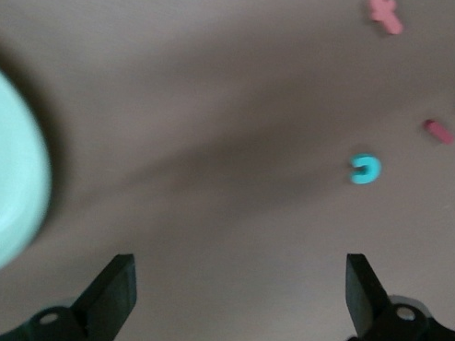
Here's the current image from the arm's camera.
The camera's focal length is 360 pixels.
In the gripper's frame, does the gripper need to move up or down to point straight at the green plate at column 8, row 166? Up.
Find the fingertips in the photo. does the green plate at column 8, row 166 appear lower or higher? Higher.
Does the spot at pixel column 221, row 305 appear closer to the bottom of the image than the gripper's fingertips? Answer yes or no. Yes.
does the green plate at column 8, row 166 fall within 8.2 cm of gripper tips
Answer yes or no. No.
